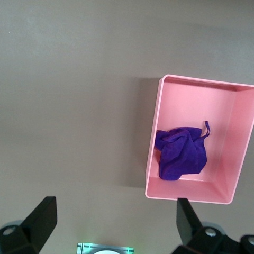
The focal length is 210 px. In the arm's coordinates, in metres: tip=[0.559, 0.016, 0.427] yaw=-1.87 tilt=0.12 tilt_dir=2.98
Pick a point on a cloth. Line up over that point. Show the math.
Cloth: pixel (181, 152)
Going straight down, the gripper lands at: (124, 112)
Gap right in the picture ≈ 0.160 m
Gap up in the picture ≈ -0.108 m
Picture right, in the arm's axes = (cos(yaw), sin(yaw)) = (cos(-1.87), sin(-1.87)) = (-0.295, -0.956)
Picture up, in the arm's axes = (-sin(yaw), cos(yaw)) = (0.956, -0.295)
Move = gap right × picture right + gap up × picture up = 0.160 × (-0.295, -0.956) + (-0.108) × (0.956, -0.295) = (-0.150, -0.121) m
Goal = tip + move = (0.559, 0.016) + (-0.150, -0.121) = (0.409, -0.105) m
Length of the move = √((-0.150)² + (-0.121)²) = 0.193 m
Lined up already (within 0.02 m)? 0.193 ≥ 0.02, so no
